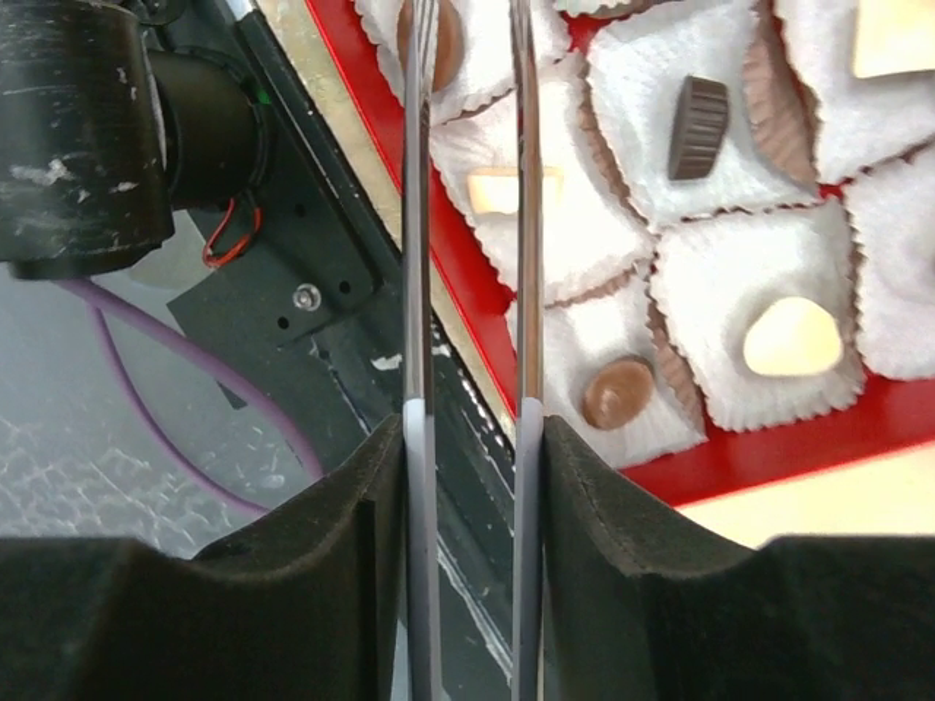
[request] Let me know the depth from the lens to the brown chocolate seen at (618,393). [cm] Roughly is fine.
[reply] 27 cm
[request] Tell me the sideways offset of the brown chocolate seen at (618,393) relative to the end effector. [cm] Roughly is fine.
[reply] Right by 6 cm
